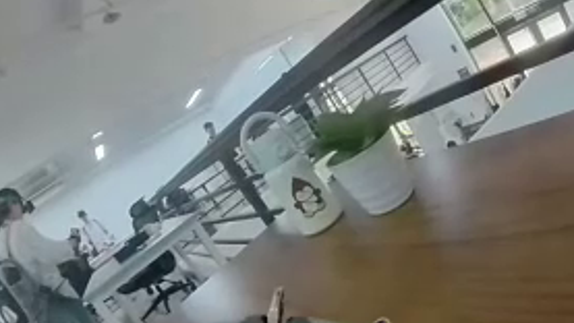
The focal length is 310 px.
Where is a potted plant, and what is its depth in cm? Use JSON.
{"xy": [365, 162], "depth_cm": 38.8}
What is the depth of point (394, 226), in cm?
37.0
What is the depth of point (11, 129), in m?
3.040
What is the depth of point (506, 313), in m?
0.170
